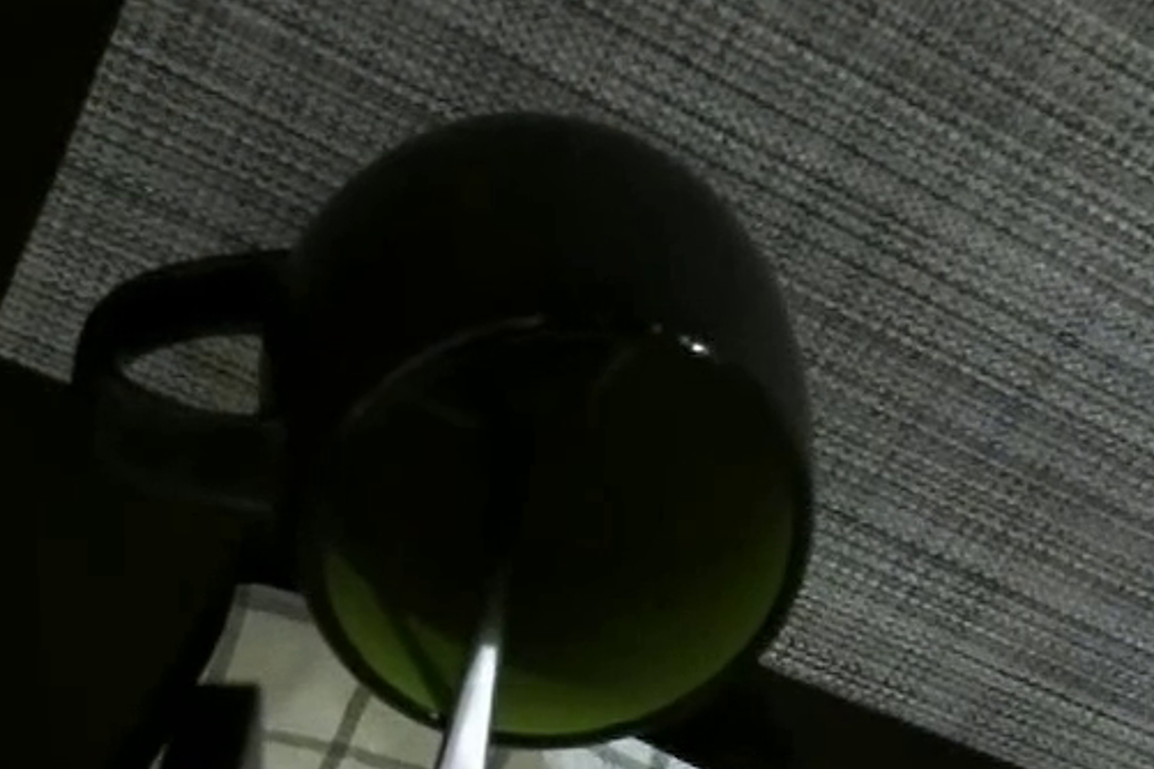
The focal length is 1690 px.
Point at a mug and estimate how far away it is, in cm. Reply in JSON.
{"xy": [530, 427], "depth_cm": 28.4}
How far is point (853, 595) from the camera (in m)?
0.423
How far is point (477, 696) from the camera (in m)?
0.280
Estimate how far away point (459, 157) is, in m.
0.314
